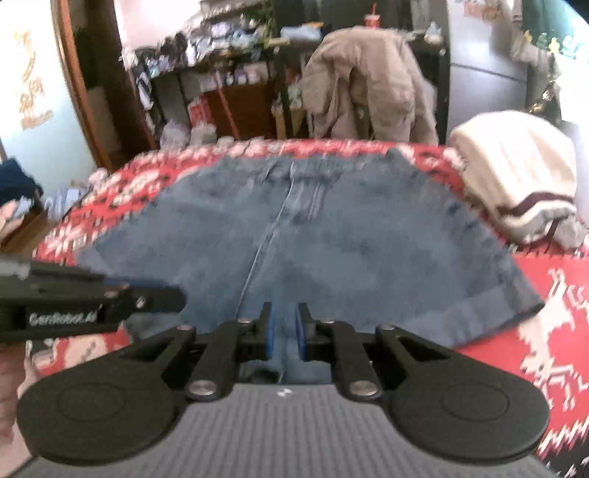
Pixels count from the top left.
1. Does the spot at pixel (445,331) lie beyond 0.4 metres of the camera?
No
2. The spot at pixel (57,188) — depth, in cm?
129.6
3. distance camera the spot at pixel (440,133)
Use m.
1.318
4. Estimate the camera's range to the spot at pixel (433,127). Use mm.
948
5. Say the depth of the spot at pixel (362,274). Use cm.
23.4
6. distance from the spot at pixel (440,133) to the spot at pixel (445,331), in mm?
1555
